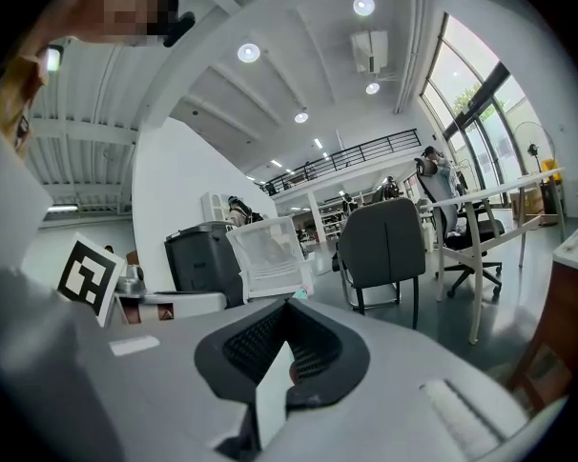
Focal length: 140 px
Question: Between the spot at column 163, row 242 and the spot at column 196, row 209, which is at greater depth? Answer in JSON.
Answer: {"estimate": "spot at column 196, row 209"}

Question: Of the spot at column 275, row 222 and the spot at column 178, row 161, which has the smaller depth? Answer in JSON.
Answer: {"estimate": "spot at column 275, row 222"}

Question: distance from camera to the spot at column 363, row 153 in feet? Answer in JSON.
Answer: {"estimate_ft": 15.1}

